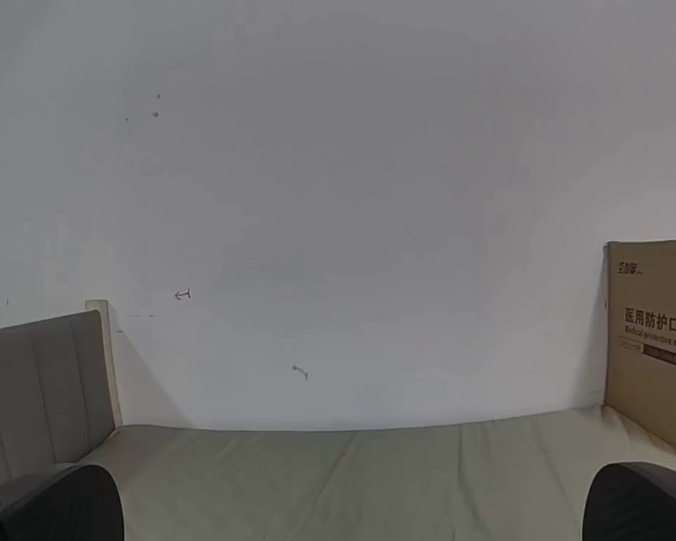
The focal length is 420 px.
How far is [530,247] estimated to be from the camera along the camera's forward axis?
43.41 inches

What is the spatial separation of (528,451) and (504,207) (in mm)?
654

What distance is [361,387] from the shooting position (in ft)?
3.716

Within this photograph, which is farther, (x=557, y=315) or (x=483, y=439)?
(x=557, y=315)

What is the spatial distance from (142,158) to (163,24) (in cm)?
46.5

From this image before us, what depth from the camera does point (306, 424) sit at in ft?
3.745

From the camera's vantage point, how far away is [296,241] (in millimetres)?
1136

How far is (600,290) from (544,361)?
0.907 feet

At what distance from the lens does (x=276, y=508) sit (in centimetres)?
71.7

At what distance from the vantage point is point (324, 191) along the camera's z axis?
1.128m

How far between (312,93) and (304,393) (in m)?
0.849

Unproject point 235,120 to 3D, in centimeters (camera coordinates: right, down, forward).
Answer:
(-29.9, -43.0, 113.7)

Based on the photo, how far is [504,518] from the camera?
2.038 feet

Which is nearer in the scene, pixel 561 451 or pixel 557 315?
pixel 561 451

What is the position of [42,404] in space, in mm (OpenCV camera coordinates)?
(-693, 316, 795)

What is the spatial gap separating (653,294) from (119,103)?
1637mm

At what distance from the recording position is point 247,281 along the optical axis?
1.145 m

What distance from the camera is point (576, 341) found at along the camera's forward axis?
1101 millimetres

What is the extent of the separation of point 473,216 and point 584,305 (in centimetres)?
43.4

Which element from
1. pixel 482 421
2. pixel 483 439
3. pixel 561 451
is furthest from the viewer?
pixel 482 421

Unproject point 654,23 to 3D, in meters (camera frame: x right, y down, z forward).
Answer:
(1.135, -0.890, 1.041)

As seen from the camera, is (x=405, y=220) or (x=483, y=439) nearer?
(x=483, y=439)

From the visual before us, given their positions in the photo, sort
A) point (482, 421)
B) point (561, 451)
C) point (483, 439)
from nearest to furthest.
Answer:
point (561, 451) → point (483, 439) → point (482, 421)
